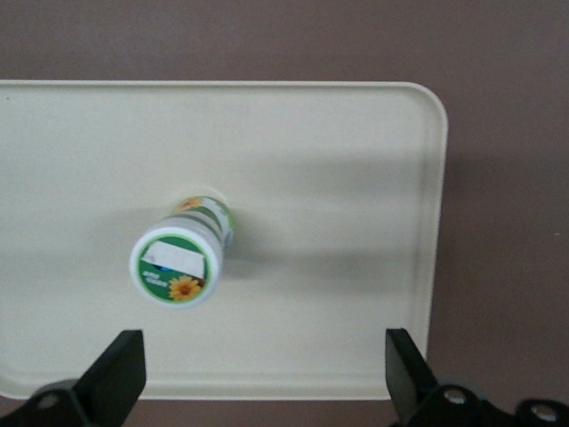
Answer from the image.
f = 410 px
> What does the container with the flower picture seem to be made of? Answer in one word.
Plastic
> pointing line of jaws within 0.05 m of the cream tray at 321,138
No
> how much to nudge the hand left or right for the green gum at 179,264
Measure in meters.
Left by 0.058 m
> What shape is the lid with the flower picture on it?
The lid is round.
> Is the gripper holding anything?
No, its two black fingers are apart with nothing held between them.
